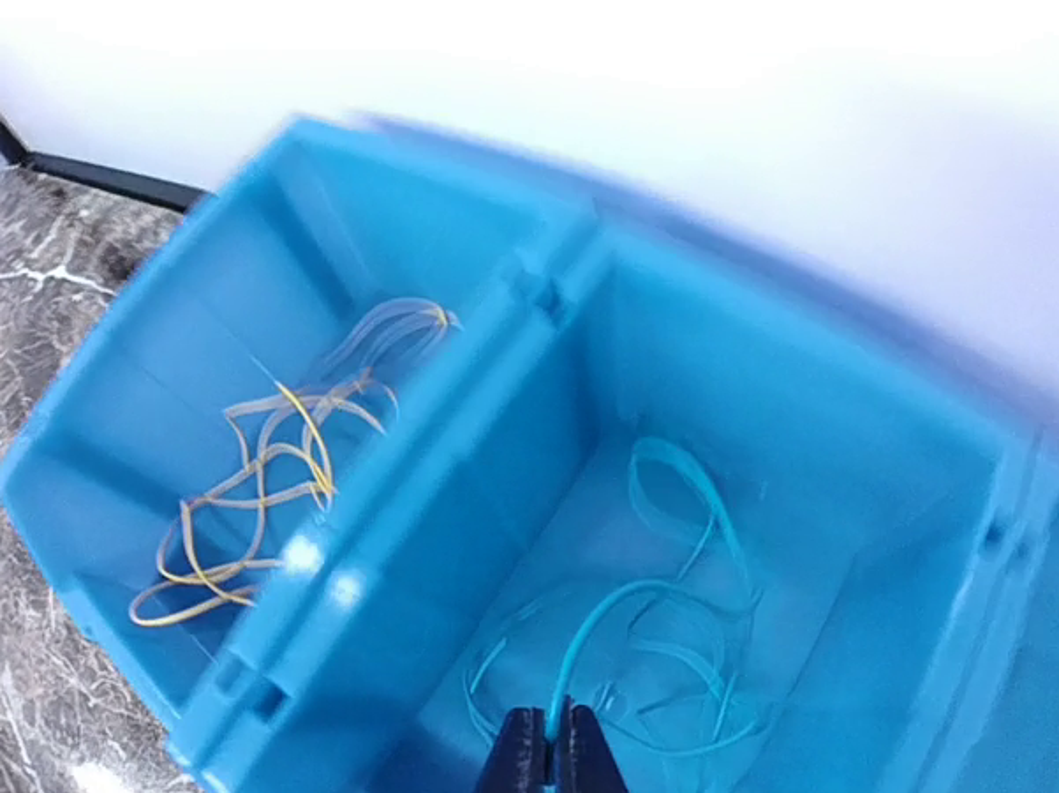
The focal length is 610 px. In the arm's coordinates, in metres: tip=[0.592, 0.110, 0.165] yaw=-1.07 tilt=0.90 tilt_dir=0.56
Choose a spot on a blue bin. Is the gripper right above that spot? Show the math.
Blue bin: pixel (938, 559)
Where the gripper would land: (549, 731)
Error right in the image ≈ 0.111 m
Error up in the image ≈ 0.035 m
Image right, in the arm's axes = (cos(yaw), sin(yaw)) = (cos(-1.07), sin(-1.07)) = (0.480, -0.877)
Image up, in the arm's axes = (-sin(yaw), cos(yaw)) = (0.877, 0.480)
Move = error right × image right + error up × image up = 0.111 × (0.480, -0.877) + 0.035 × (0.877, 0.480) = (0.084, -0.081) m
New position = tip + move = (0.592, 0.110) + (0.084, -0.081) = (0.676, 0.029) m
Distance to move = √(0.084² + (-0.081)²) = 0.117 m
Lined up (within 0.02 m)? 0.117 ≥ 0.02, so no
